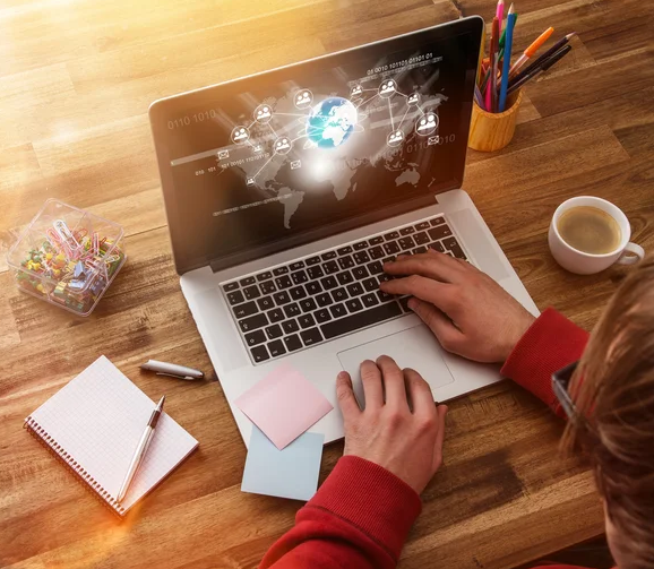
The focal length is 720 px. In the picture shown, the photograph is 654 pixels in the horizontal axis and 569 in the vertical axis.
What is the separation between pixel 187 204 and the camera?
99cm

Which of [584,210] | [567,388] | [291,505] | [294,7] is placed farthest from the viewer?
[294,7]

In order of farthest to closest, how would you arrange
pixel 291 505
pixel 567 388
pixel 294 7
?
pixel 294 7, pixel 291 505, pixel 567 388

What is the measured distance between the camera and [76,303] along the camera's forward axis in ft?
3.46

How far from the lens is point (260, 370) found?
1.03 metres

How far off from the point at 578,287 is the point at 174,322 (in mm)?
621

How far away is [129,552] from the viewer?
3.02 feet

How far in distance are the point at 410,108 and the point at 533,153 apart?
34 centimetres

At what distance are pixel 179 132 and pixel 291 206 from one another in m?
0.23

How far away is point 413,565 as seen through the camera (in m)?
0.92

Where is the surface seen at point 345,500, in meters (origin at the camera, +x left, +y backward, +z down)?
(-0.02, -0.89, 0.27)

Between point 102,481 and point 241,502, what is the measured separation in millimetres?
186

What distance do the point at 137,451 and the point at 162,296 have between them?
243mm

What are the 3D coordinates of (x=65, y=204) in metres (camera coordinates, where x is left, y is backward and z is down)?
(0.41, -1.14, -0.13)

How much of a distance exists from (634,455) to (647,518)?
7 centimetres

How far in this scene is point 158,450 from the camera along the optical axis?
98cm

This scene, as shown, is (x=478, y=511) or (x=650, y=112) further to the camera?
(x=650, y=112)

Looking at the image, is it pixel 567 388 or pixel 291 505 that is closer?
pixel 567 388

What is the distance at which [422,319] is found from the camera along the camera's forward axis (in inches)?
41.9

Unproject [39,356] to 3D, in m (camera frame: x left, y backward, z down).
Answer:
(0.42, -1.04, 0.10)

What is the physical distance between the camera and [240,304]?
1064 millimetres

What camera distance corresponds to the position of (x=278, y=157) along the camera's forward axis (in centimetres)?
99

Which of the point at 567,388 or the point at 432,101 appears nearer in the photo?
the point at 567,388
